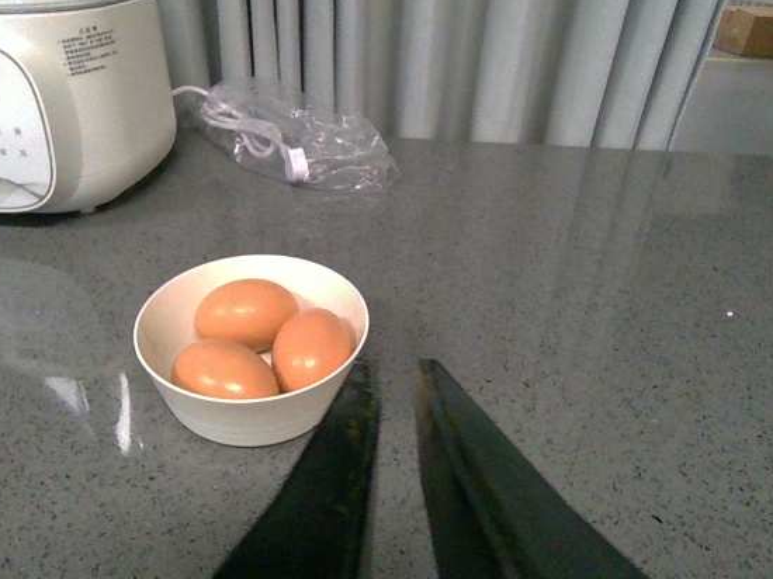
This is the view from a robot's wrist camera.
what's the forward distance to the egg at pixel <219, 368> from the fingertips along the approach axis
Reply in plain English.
Ignoring sideways offset, the egg at pixel <219, 368> is ahead of the fingertips along the gripper's pointing direction by 12.2 cm.
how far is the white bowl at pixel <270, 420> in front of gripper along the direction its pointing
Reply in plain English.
Along the gripper's pointing direction, the white bowl at pixel <270, 420> lies ahead of the fingertips by 10.4 cm.
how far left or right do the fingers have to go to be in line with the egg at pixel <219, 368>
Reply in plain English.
Measured left/right from the fingertips, the egg at pixel <219, 368> sits 6.4 cm to the left.
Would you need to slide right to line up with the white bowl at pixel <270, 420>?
no
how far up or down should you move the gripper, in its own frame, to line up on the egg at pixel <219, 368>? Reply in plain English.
For the arm to point straight at the egg at pixel <219, 368>, its up/down shift in the tool frame is 11.0 cm down.
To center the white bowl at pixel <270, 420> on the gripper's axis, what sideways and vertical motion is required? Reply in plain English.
The in-plane displacement from the gripper axis to the white bowl at pixel <270, 420> amounts to 3.9 cm to the left and 12.4 cm down.
